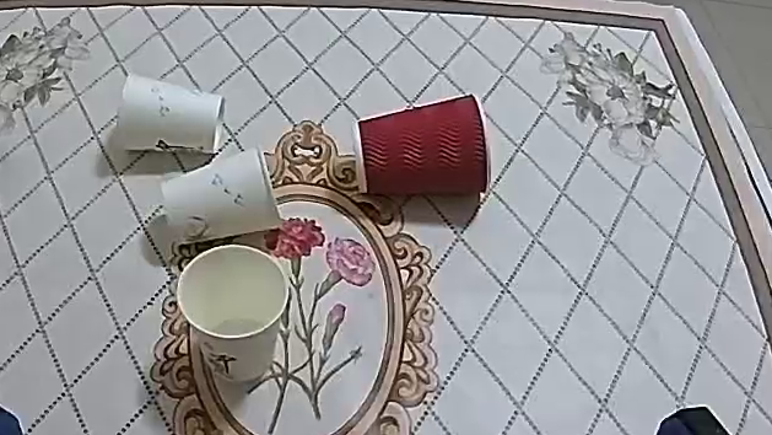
With the photo rotated by two full turns, is the cream cup located at [232, 307] to the right or left of the red ribbed cup located at [425, 144]? left
A scan reads the image's pixels row by row starting from the top. Which does it reach first, the red ribbed cup located at [425, 144] or the cream cup located at [232, 307]? the red ribbed cup
For a vector drawn from the cream cup located at [232, 307] to the red ribbed cup located at [425, 144] in image coordinates, does its horizontal component point right or left? right
